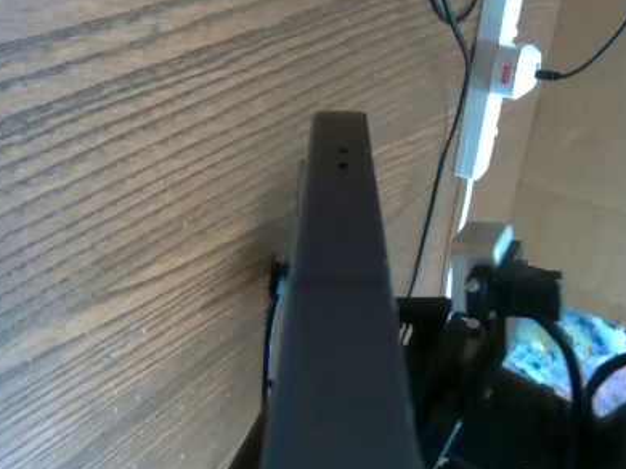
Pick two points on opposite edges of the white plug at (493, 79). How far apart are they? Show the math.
Actual size ≈ 6.4 cm
Edge pixels: (471, 76), (534, 87)
Apparent size = √((534 − 471)² + (87 − 76)²) = 64 px
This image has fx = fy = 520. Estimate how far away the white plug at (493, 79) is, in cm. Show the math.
Depth = focal length × actual size ÷ apparent size = 520 × 6.4 ÷ 64 = 52.0 cm
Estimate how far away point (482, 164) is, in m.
0.585
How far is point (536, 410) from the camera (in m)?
0.258
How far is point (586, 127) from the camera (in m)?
0.863
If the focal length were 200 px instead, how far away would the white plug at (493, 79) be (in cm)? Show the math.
Depth = focal length × actual size ÷ apparent size = 200 × 6.4 ÷ 64 = 20.0 cm
